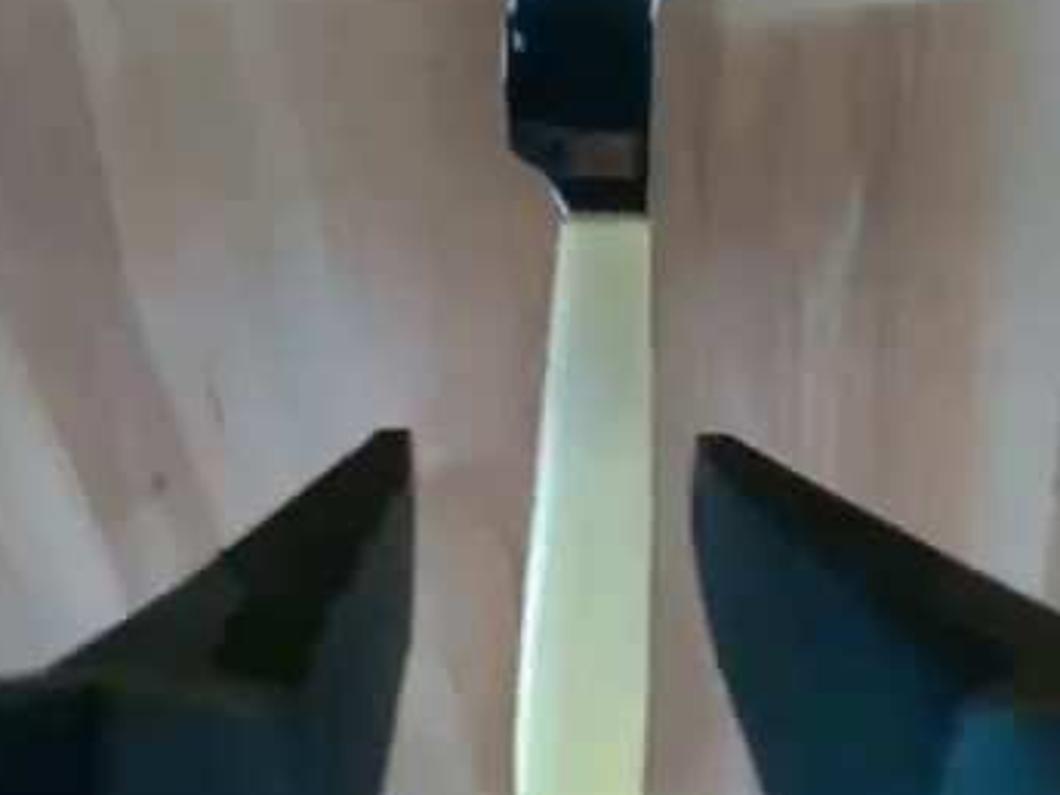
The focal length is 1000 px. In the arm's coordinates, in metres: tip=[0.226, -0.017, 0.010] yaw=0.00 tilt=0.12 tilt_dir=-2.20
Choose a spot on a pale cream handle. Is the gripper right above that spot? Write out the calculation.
Pale cream handle: at (587, 466)
Going straight down, the gripper lands at: (562, 452)
Error right in the image ≈ 0.003 m
Error up in the image ≈ -0.001 m
Image right, in the arm's axes = (cos(yaw), sin(yaw)) = (cos(0.00), sin(0.00)) = (1.000, 0.000)
Image up, in the arm's axes = (-sin(yaw), cos(yaw)) = (0.000, 1.000)
Move = error right × image right + error up × image up = 0.003 × (1.000, 0.000) + (-0.001) × (0.000, 1.000) = (0.003, -0.001) m
Goal = tip + move = (0.226, -0.017) + (0.003, -0.001) = (0.229, -0.018) m
Distance to move = √(0.003² + (-0.001)²) = 0.003 m
Lined up (within 0.02 m)? 0.003 < 0.02, so yes
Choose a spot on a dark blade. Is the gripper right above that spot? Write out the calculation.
Dark blade: at (583, 35)
Going straight down, the gripper lands at: (562, 452)
Error right in the image ≈ 0.000 m
Error up in the image ≈ 0.046 m
Image right, in the arm's axes = (cos(yaw), sin(yaw)) = (cos(0.00), sin(0.00)) = (1.000, 0.000)
Image up, in the arm's axes = (-sin(yaw), cos(yaw)) = (0.000, 1.000)
Move = error right × image right + error up × image up = 0.000 × (1.000, 0.000) + 0.046 × (0.000, 1.000) = (0.000, 0.046) m
Goal = tip + move = (0.226, -0.017) + (0.000, 0.046) = (0.226, 0.029) m
Distance to move = √(0.000² + 0.046²) = 0.046 m
Lined up (within 0.02 m)? 0.046 ≥ 0.02, so no
